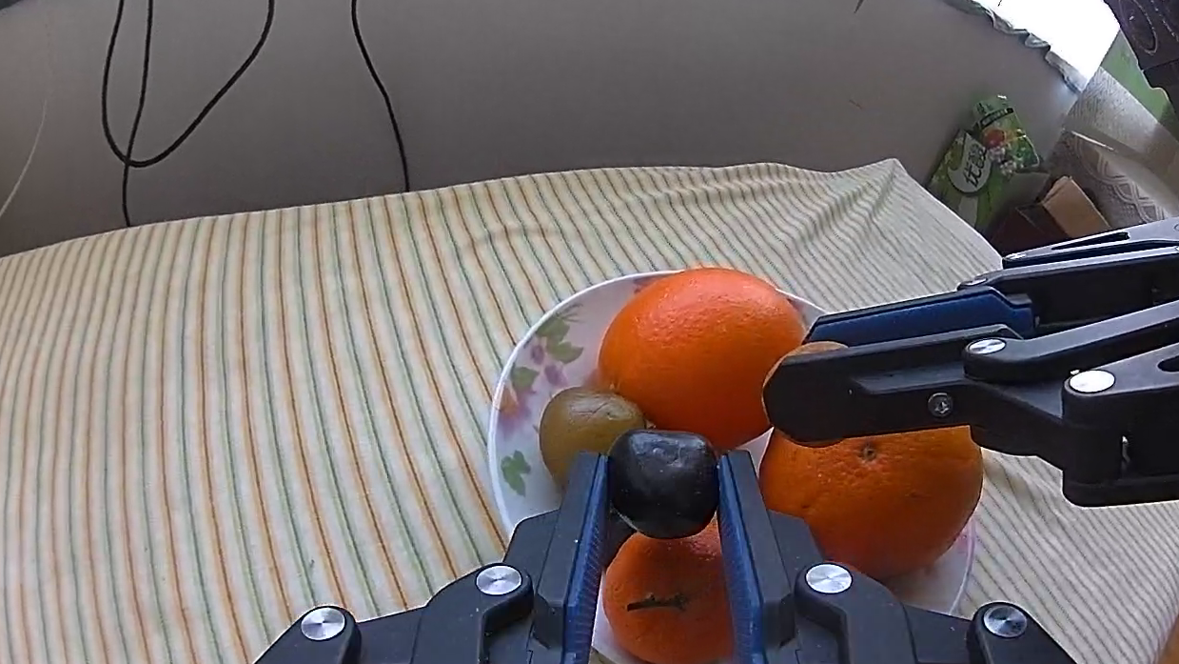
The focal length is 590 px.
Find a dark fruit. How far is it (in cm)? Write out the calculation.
Location: (661, 470)
Endpoints: (663, 431), (663, 537)
Apparent size = 537 − 431 = 106 px
Real size ≈ 2.2 cm
Depth = focal length × real size / apparent size = 590 × 2.2 / 106 = 12.2 cm
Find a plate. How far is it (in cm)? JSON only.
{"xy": [556, 353], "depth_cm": 20.2}
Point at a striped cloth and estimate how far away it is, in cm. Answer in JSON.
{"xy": [186, 435], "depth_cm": 15.4}
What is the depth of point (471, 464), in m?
0.190
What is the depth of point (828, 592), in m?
0.074
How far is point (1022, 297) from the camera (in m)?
0.130
